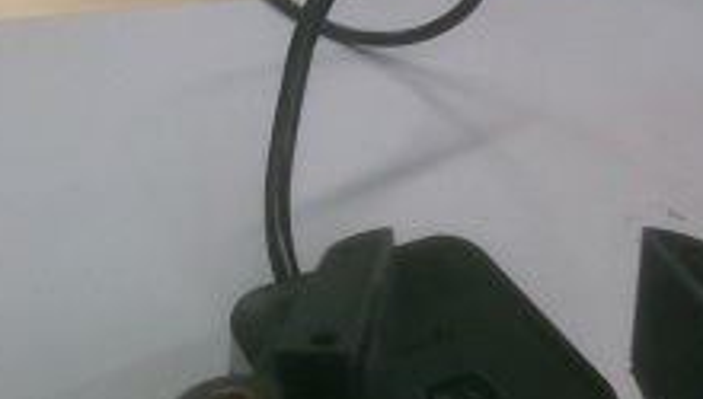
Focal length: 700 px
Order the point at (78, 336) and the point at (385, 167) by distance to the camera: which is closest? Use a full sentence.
Of the point at (78, 336) and the point at (385, 167), the lower depth value goes to the point at (78, 336).
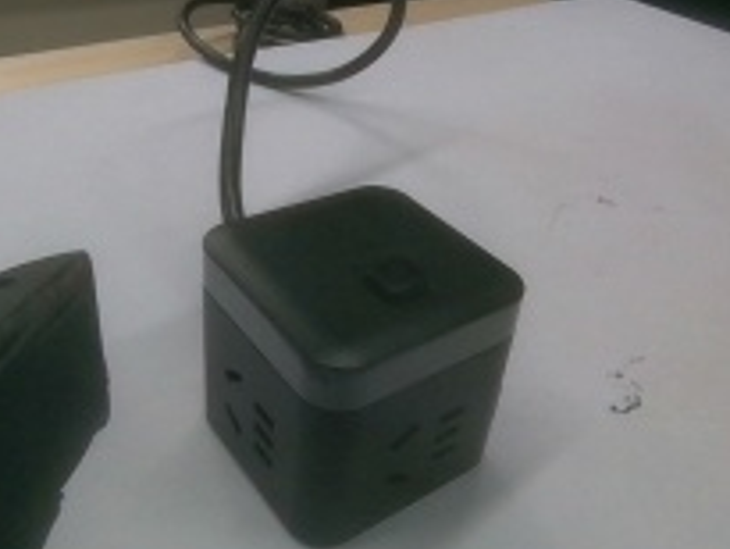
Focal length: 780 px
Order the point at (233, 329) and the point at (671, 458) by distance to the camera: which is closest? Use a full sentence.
Of the point at (233, 329) and the point at (671, 458), the lower depth value goes to the point at (233, 329).
